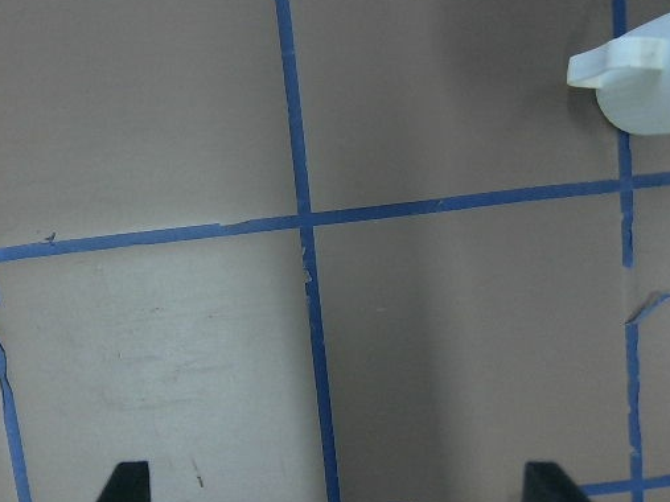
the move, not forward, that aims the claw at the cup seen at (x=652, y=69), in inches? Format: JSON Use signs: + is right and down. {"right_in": 8.1, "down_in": -5.8}
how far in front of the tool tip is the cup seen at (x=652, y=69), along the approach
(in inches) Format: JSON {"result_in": 8.5}
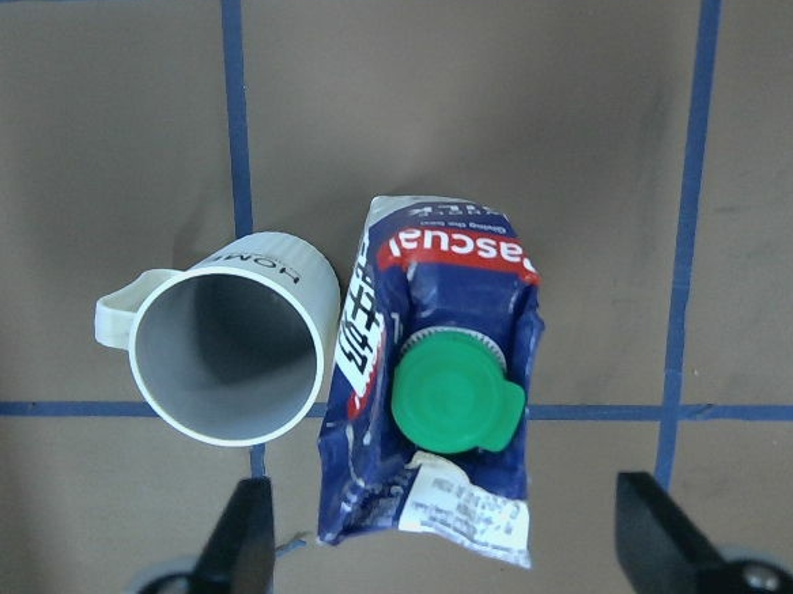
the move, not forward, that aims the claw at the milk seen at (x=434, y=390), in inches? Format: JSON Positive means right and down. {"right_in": -0.1, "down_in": -1.0}
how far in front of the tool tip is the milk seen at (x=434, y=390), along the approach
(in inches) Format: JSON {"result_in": 0.3}
